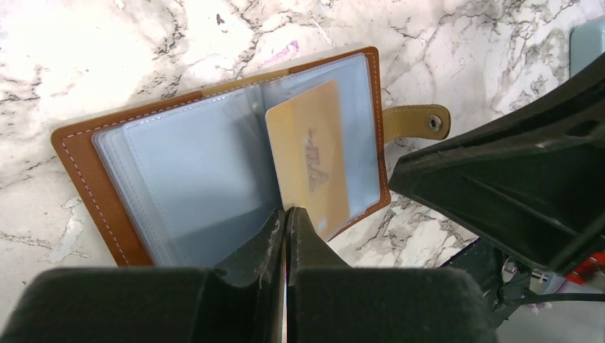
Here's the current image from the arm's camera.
the gold card forward distance from tips along the tool axis: 3 cm
fingertips to the brown leather bifold card holder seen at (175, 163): 6 cm
